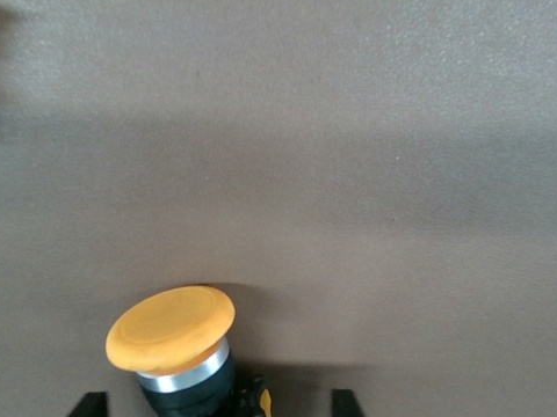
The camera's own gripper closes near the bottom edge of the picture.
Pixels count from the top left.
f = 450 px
1. Relative to the hand, does the yellow-capped button seen at (161, 336) fall on the left or right?
left
2. Say whether I should move up or down, in my camera's view, to point at the yellow-capped button seen at (161, 336).
up
3. In this picture, how far from the camera is the yellow-capped button seen at (161, 336) in centimeters?
about 12.9 cm
